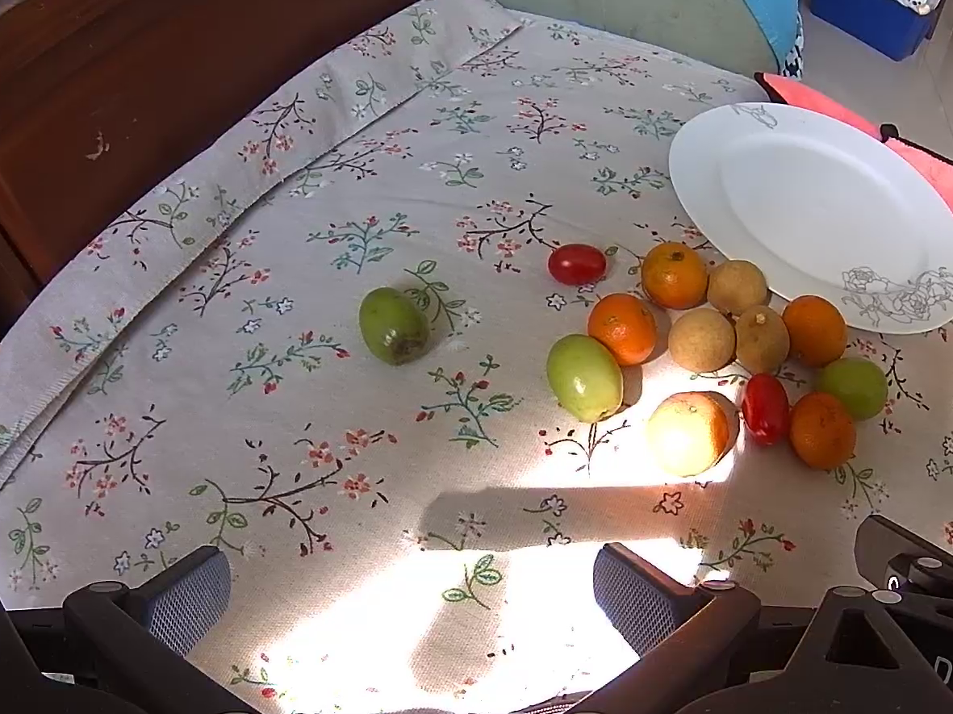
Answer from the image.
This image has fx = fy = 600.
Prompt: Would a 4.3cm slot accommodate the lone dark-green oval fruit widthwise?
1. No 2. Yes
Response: 2

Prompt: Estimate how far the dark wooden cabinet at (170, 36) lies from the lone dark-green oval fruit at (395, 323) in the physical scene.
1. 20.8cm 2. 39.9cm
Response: 1

